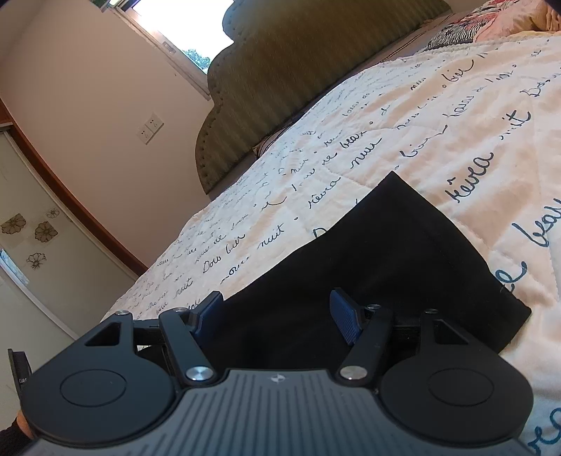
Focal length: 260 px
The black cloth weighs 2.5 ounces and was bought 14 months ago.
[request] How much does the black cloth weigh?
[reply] The black cloth weighs 2.5 ounces.
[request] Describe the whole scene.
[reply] A tilted view of a bedroom shows a bed with a white cover printed with dark blue leafy sprigs, and a black cloth lying on it. A brown padded headboard stands at the far side near a pale wall with a switch plate. Black gripper parts fill the bottom of the view.
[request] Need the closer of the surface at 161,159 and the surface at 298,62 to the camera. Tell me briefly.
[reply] It's the surface at 298,62.
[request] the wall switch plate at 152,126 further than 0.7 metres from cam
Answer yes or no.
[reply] yes
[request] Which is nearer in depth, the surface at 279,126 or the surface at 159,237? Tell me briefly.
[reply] The surface at 279,126 is closest.
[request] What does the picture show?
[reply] It shows a black gripper in front of a black cloth lying on a bed with a patterned cover.
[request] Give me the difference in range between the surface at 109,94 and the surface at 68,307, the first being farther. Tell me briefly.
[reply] About 0.2 metres further away.
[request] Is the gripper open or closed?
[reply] The gripper is open, with its fingers apart.
